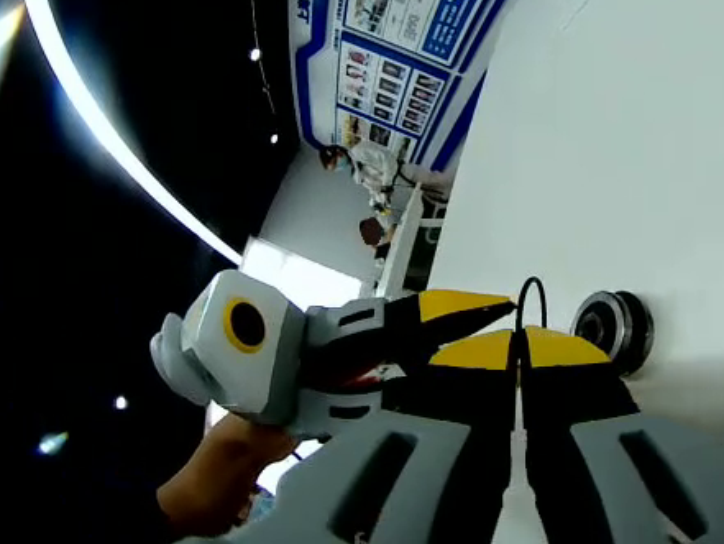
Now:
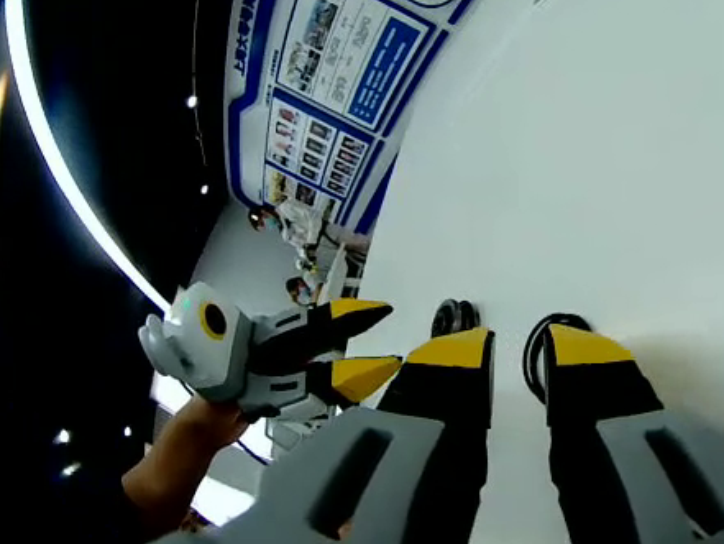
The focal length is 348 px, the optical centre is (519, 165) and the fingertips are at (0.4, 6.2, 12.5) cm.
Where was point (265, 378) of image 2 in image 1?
[322, 397]
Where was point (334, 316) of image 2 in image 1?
[424, 318]
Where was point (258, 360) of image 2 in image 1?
[314, 372]
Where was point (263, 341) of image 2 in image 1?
[322, 343]
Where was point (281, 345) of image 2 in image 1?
[346, 353]
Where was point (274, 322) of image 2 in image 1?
[338, 318]
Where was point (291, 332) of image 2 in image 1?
[362, 335]
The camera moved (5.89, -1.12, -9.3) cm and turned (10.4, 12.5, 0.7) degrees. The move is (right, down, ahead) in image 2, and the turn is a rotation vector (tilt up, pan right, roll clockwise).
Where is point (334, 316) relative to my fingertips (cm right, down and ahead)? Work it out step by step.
In image 1: (424, 318)
Lens distortion: too large to triangulate
Depth by eye ≈ 21.8 cm
Right of the camera ≈ -14.0 cm
Down from the camera ≈ 11.4 cm
From the fingertips = (right, down, depth) − fingertips = (-14.0, 11.4, 21.8) − (0.4, 6.2, 12.5) = (-14.4, 5.2, 9.3) cm
Between the fingers? no
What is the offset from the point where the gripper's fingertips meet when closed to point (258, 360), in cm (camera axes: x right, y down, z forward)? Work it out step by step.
In image 1: (314, 372)
Lens distortion: large, but it mostly cancels out here
Without the rotation = (314, 372) rotated by (-10.4, -12.5, -0.7) degrees = (150, 529)
Shift in y = 529 − 360 = 169 px
Pixels from centre = 529 − 165 = 364 px
Depth = (focal length × move down − pixels from centre × move ahead) / shift = (348 × (-1.12) − 364 × (-9.3)) / 169 = (-389.76 − (-3385.2)) / 169 = 2995.44 / 169 = 17.7 cm
Right of the camera ≈ -19.8 cm
Down from the camera ≈ 14.8 cm
From the fingertips = (right, down, depth) − fingertips = (-19.8, 14.8, 17.7) − (0.4, 6.2, 12.5) = (-20.2, 8.6, 5.2) cm
Between the fingers? no
